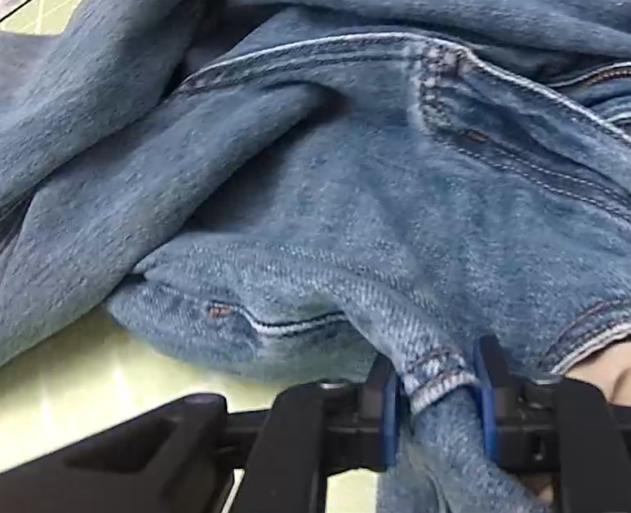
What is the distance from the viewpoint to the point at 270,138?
0.20 metres

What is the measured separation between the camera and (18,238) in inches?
8.20

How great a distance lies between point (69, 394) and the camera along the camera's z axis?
0.23 m

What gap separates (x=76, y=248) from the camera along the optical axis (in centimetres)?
20.3

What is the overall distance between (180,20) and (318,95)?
0.06 m

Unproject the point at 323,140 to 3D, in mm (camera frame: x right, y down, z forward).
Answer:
(2, -39, 205)

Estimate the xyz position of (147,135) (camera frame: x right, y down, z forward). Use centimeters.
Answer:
(-6.2, -4.2, 21.3)

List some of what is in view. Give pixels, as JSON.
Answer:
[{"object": "jeans", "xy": [397, 127]}]

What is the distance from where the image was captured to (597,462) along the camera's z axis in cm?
6.7

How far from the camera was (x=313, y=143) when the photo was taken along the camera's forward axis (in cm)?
20.6

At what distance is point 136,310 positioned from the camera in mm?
203

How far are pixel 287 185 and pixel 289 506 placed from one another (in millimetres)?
149

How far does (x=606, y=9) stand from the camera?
186 mm

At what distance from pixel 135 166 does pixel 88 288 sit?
46mm

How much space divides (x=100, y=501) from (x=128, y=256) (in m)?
0.14
